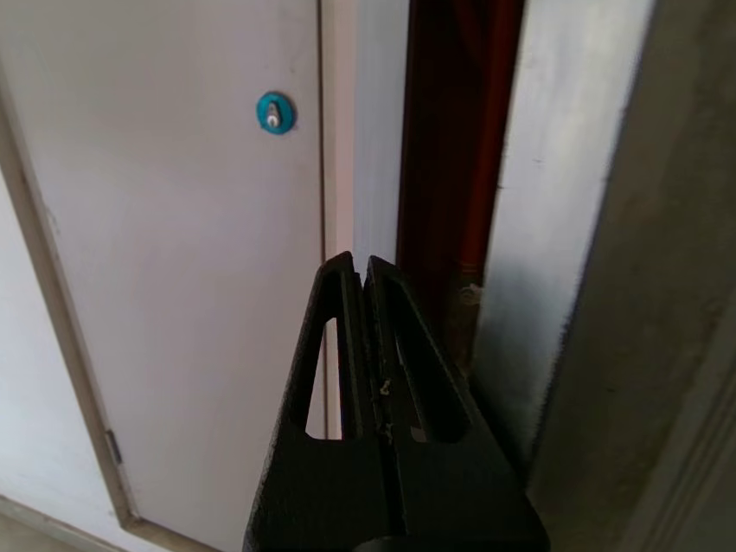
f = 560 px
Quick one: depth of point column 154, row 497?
Around 1.247 m.
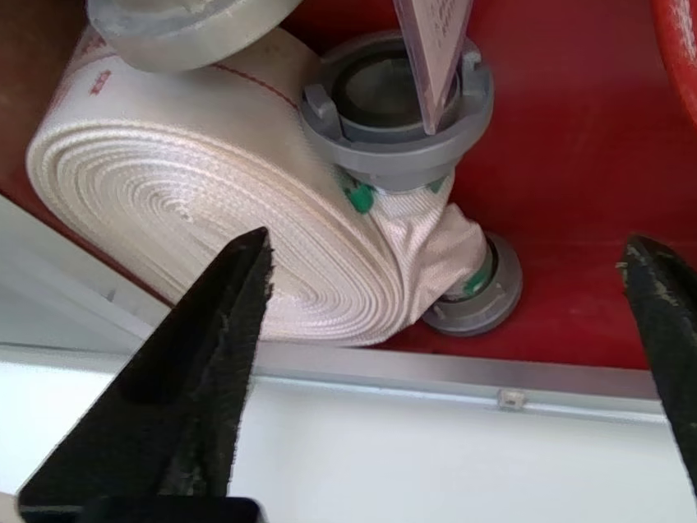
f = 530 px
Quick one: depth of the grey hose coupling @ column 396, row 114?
Around 0.292 m.
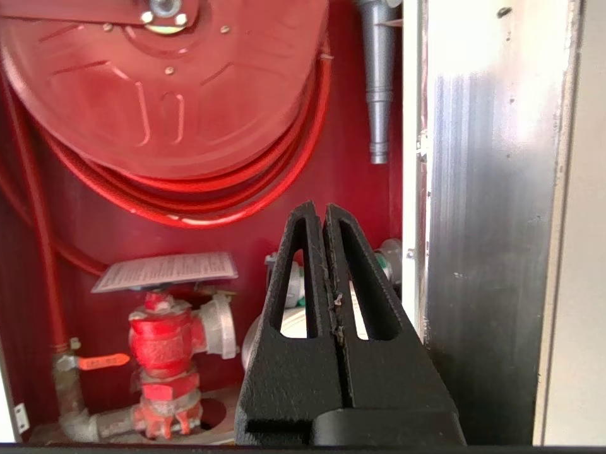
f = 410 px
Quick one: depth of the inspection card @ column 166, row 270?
Around 0.586 m.
